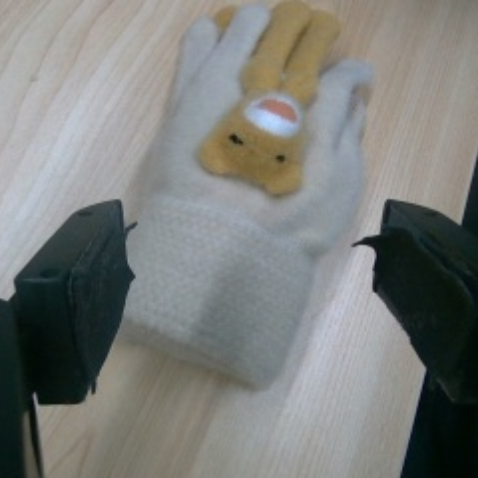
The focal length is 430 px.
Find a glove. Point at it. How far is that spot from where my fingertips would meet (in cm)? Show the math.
Where the fingertips would meet: pixel (242, 220), depth ≈ 10.8 cm
Glove: pixel (245, 214), depth ≈ 16.4 cm
Forward = object depth − fingertip depth = 16.4 − 10.8 = 5.6 cm
Right of the fingertips ≈ 0.4 cm
Down from the fingertips ≈ -0.5 cm
Distance = √(forward² + right² + down²) = √(5.6² + 0.4² + (-0.5)²) = 5.6 cm
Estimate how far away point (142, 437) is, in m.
0.171
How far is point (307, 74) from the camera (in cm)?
20.1
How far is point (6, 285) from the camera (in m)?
0.182
